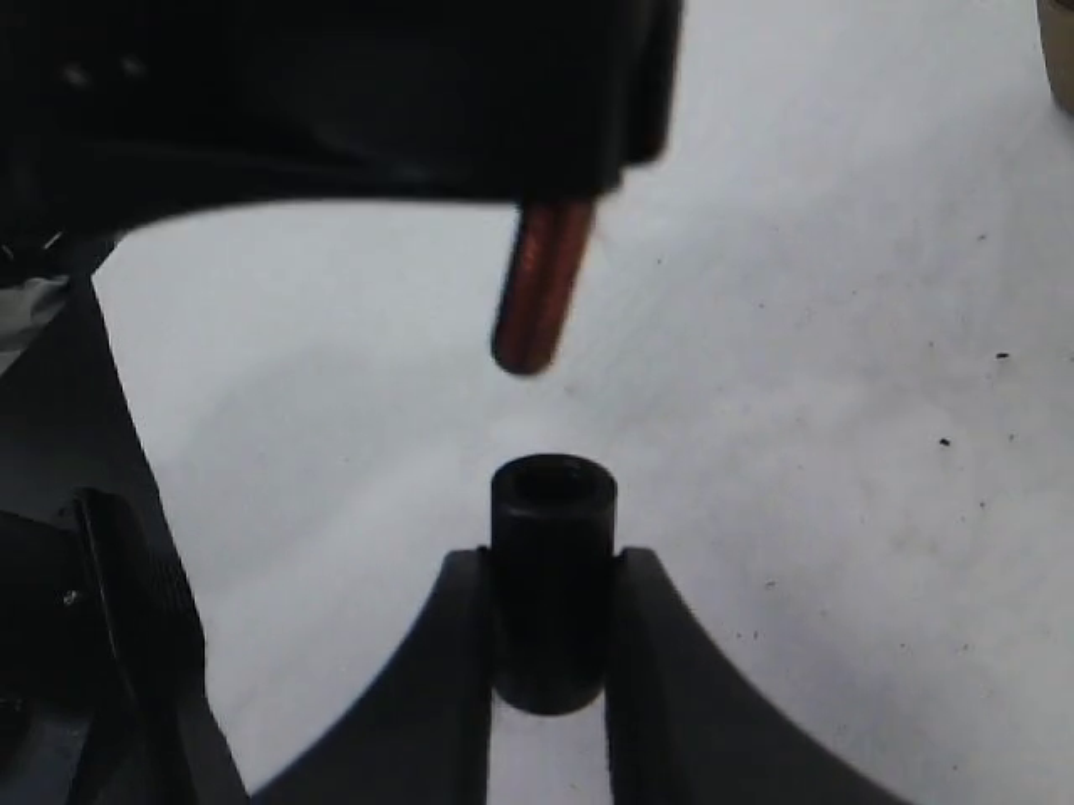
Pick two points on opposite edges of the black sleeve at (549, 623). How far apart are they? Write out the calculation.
Actual size ≈ 3.6 cm
Endpoints: (547, 715), (554, 455)
Size in pixels = √((554 − 547)² + (715 − 455)²) = 260 px
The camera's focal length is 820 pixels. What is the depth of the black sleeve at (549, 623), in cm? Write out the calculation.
Distance = focal length × actual size ÷ size in pixels = 820 × 3.6 ÷ 260 = 11.4 cm
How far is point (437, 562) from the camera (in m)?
0.329
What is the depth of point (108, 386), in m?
0.529
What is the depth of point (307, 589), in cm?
36.1
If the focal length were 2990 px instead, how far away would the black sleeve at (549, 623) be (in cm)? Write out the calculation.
Distance = focal length × actual size ÷ size in pixels = 2990 × 3.6 ÷ 260 = 41.4 cm
